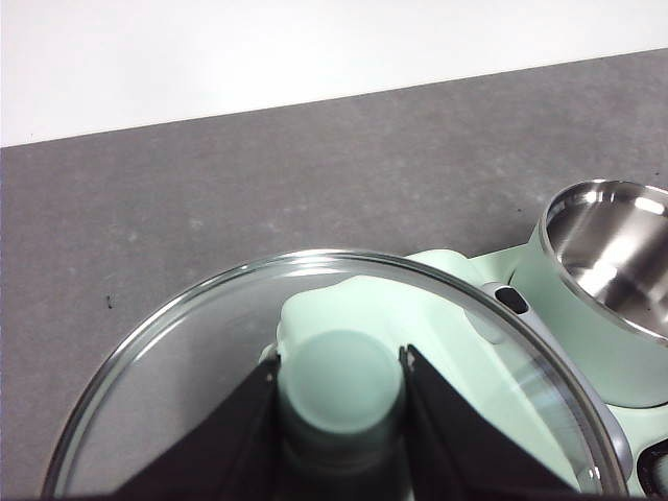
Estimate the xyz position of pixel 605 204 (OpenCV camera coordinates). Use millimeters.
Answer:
(212, -38, 384)

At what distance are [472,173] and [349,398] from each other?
54.1 centimetres

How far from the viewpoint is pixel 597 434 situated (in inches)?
5.85

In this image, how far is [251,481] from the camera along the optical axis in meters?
0.08

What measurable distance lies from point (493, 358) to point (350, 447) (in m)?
0.09

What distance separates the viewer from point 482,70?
769 mm

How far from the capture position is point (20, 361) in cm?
39.6

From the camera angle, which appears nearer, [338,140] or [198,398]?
[198,398]

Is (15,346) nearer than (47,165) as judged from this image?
Yes

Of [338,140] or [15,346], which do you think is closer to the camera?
[15,346]

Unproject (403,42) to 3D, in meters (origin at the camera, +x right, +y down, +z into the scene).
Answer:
(0.087, -0.297, 0.676)

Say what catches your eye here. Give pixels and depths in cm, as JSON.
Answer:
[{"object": "lid", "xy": [312, 365], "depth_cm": 10.8}, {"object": "open small steamer", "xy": [600, 282], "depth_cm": 42.0}]

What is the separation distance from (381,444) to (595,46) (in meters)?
0.92

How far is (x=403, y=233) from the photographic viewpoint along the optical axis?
0.53m

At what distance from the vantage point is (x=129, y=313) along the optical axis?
43.5cm

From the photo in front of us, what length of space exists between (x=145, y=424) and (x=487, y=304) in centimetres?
12.7

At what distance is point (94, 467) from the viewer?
0.460 feet

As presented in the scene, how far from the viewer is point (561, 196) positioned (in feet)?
1.20
